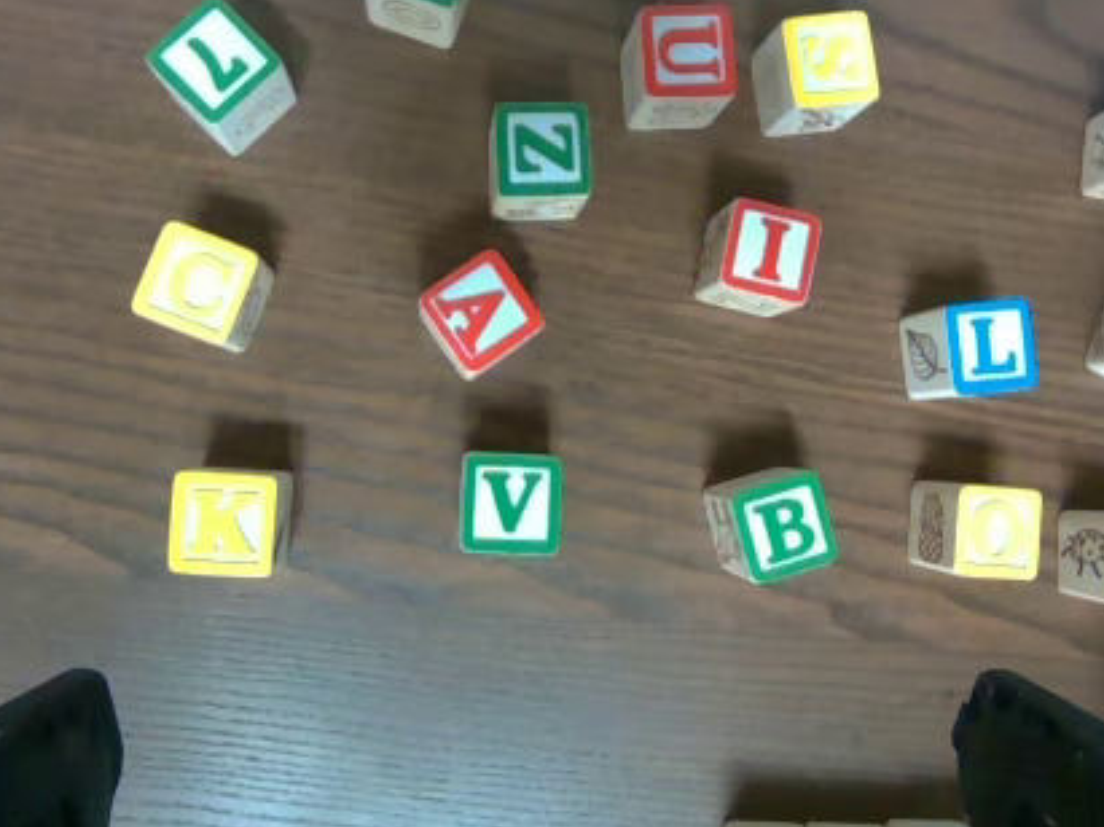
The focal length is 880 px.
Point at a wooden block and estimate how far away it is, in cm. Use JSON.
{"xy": [205, 288], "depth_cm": 25.8}
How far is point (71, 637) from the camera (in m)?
0.280
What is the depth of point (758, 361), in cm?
30.8
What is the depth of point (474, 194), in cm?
29.9
